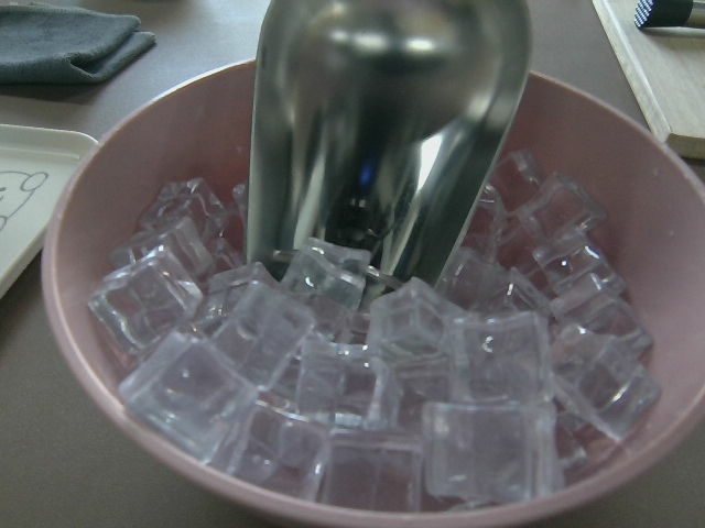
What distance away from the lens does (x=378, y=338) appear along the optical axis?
160mm

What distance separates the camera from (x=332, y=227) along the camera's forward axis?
17.9 centimetres

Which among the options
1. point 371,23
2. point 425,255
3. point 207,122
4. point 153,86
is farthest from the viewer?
point 153,86

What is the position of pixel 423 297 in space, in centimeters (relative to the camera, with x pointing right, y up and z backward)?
(2.3, -1.0, -17.0)

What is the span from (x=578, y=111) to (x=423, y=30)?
0.085m

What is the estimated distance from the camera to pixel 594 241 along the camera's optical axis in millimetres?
207

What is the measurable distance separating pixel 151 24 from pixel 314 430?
47.3cm

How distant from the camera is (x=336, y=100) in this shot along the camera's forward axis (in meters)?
0.168

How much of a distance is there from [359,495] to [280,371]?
3.8 cm

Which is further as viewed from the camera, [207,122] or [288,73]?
[207,122]

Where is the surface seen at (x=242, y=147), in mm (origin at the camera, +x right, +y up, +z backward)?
(-50, 54, -233)

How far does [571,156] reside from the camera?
213mm

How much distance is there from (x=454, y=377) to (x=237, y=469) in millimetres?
63

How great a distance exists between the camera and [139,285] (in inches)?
6.27

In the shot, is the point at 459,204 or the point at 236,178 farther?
the point at 236,178

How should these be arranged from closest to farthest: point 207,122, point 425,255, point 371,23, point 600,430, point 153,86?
point 600,430
point 371,23
point 425,255
point 207,122
point 153,86

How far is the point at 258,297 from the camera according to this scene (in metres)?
0.149

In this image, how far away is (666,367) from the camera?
5.88 inches

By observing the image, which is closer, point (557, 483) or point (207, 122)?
point (557, 483)

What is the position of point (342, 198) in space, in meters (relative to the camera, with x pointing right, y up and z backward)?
(-0.004, 0.024, -0.177)

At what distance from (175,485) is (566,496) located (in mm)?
148

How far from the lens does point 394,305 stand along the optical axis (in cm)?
16.9

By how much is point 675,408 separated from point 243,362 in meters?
0.108
